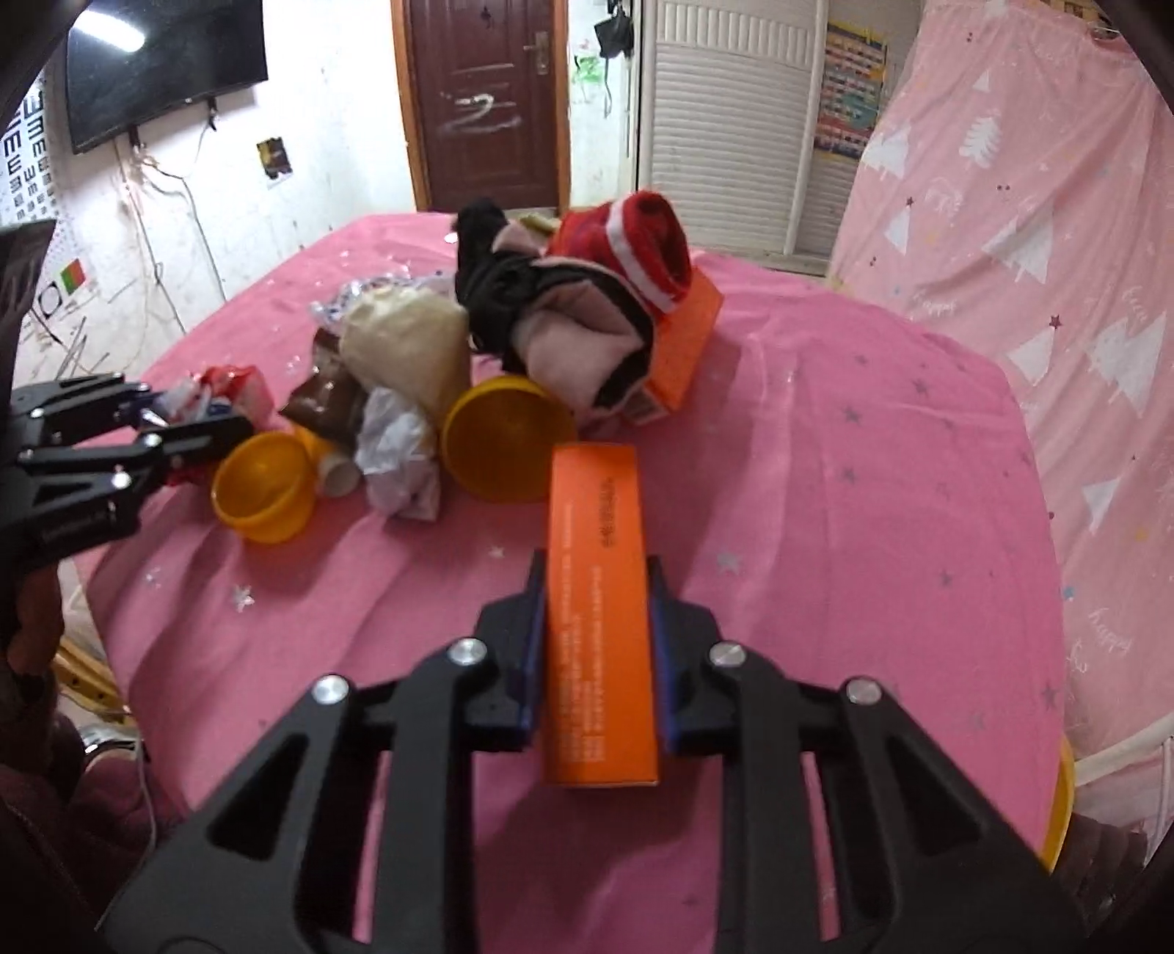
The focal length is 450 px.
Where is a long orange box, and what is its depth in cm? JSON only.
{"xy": [597, 610], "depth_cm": 9.6}
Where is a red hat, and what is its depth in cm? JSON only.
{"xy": [647, 249], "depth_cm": 14.8}
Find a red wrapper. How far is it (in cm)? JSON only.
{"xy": [228, 386], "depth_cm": 14.5}
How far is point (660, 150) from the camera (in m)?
1.533
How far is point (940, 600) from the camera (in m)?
0.120
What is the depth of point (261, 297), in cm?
27.1
